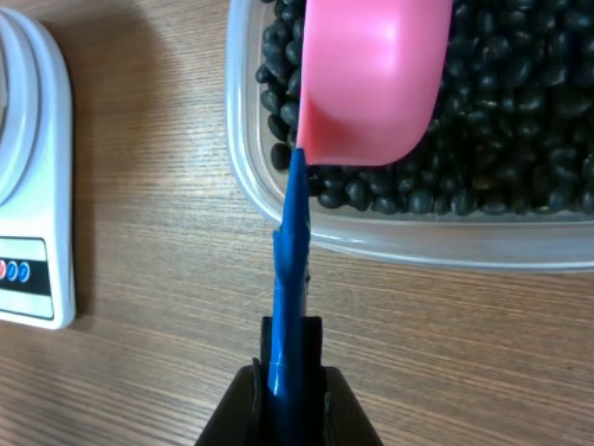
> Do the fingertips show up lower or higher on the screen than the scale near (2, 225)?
lower
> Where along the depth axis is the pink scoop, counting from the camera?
11.8 centimeters
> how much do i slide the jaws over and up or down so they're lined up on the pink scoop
right: 1.7 centimeters, then up: 5.6 centimeters
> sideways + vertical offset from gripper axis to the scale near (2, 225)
left: 20.1 centimeters, then down: 5.7 centimeters
